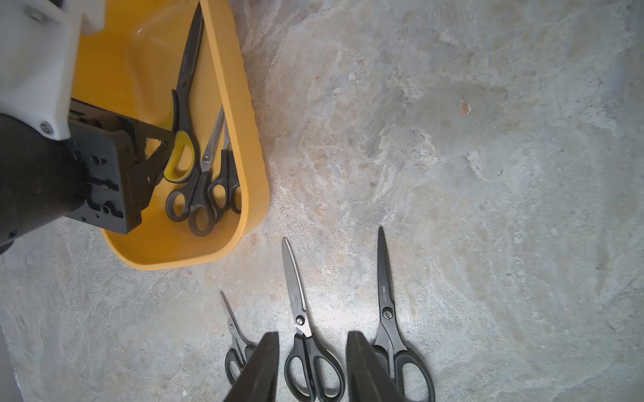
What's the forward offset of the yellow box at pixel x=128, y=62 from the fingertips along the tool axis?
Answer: Ignoring sideways offset, the yellow box at pixel x=128, y=62 is ahead of the fingertips along the approach axis by 9 in.
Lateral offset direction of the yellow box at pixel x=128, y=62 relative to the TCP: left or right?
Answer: In this image, the yellow box at pixel x=128, y=62 sits on the gripper's left.
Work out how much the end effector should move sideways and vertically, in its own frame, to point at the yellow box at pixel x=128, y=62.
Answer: The in-plane displacement from the gripper axis to the yellow box at pixel x=128, y=62 amounts to 8 in to the left and 5 in up.
